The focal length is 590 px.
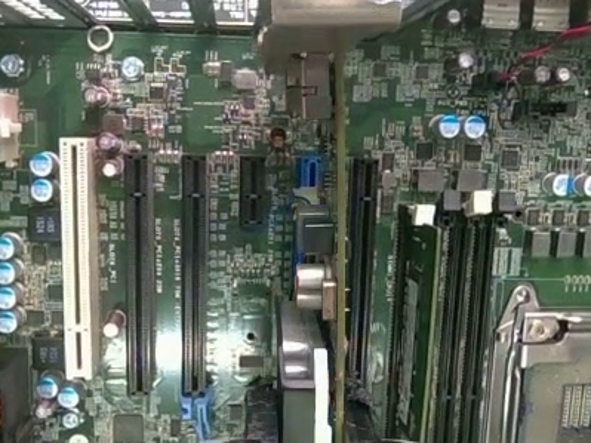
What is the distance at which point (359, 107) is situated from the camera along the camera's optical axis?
0.708 feet

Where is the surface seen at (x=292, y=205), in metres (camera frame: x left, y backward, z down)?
(0.001, -0.218, -0.006)

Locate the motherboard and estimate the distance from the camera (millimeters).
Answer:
(203,128), 211 millimeters

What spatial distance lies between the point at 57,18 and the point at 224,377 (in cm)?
14.2

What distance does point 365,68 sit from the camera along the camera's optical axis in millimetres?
214

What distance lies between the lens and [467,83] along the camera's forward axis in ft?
0.715

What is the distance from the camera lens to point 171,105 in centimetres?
20.9

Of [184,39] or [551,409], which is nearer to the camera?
[184,39]

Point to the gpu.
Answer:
[308,380]

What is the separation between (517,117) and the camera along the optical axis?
0.220m

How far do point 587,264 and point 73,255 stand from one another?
196mm

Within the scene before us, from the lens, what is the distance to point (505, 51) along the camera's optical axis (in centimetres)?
21.7

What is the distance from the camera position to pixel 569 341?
0.765ft

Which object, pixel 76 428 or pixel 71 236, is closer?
pixel 71 236

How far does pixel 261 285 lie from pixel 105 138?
0.255ft

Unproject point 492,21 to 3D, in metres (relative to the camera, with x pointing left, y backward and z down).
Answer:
(-0.067, -0.200, -0.068)

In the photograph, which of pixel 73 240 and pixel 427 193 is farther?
pixel 427 193

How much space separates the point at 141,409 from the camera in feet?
0.733

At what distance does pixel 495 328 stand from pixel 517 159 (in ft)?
0.218
